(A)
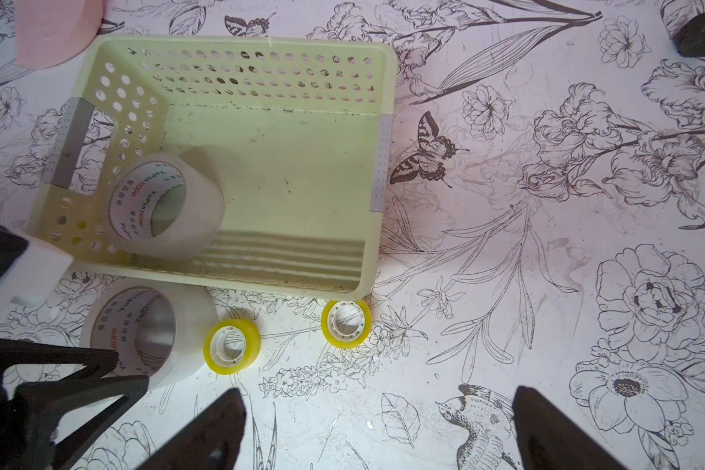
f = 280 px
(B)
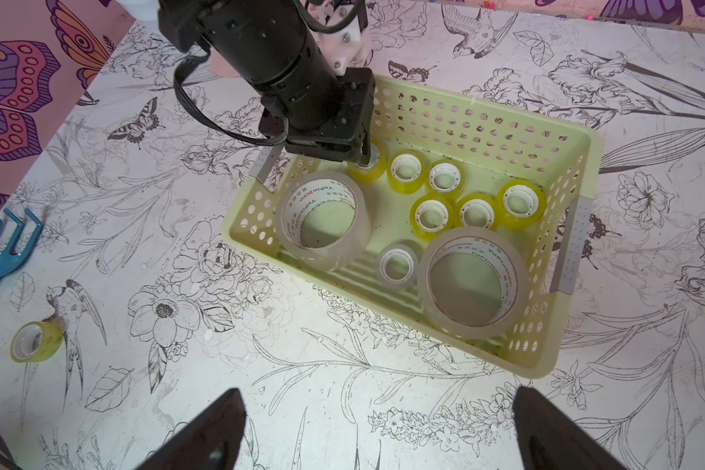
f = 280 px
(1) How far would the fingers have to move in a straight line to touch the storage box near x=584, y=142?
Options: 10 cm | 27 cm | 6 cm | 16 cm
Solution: 27 cm
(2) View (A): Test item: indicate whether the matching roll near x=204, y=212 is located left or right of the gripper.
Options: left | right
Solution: left
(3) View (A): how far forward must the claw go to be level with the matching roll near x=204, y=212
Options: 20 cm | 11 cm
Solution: 20 cm
